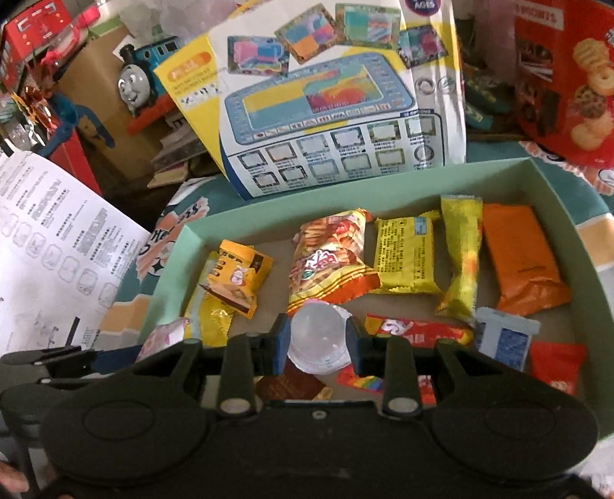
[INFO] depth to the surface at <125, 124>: 20 in
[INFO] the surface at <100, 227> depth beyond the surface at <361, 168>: 3 in
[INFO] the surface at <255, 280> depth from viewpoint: 11 in
